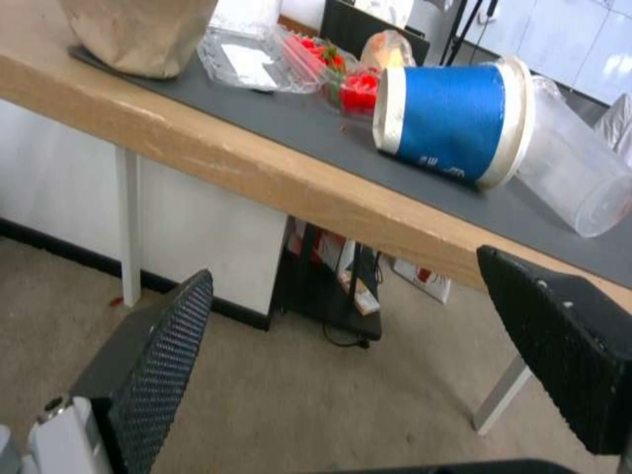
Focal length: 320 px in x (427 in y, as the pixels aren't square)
The distance from the camera to the point at (588, 428) is 7.3 cm.
Seen from the camera, the point at (298, 447) lies at a depth of 87.6 cm.
The distance between the lens and the point at (26, 188) is 96.8 cm.
Relative to the camera, the point at (275, 167) sits at a depth of 19.9 cm.
The depth at the point at (10, 152) is 92.6 cm.
